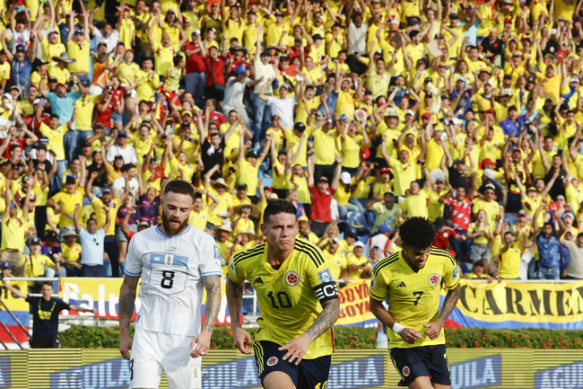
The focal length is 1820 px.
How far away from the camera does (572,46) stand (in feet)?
175

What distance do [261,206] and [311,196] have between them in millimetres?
1781

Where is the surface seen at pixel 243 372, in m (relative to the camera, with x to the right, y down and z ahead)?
(-0.64, 2.37, 24.27)

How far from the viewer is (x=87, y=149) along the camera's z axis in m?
38.1

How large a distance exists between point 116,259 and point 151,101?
647cm

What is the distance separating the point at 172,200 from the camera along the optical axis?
1513 cm

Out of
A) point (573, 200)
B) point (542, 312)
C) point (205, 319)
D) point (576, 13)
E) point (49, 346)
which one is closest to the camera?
point (205, 319)

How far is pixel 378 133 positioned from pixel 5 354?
71.2 ft

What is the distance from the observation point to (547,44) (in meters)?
53.1

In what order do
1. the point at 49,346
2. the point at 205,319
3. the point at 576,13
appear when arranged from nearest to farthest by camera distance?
the point at 205,319 → the point at 49,346 → the point at 576,13

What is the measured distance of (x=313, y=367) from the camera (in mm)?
15055

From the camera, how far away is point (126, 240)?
3625 cm

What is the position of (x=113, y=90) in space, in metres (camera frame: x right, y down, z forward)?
(-4.00, -2.34, 40.91)

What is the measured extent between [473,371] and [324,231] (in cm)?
1450

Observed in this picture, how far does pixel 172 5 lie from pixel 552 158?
405 inches

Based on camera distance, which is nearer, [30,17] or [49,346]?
[49,346]

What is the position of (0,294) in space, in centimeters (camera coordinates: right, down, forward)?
(-514, 176, 3216)

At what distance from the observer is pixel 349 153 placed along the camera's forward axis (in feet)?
141

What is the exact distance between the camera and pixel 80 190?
37344mm

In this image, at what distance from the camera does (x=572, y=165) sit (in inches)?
1833

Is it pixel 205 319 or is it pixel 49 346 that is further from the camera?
pixel 49 346

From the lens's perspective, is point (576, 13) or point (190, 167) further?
point (576, 13)

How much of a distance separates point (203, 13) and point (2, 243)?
43.9 feet
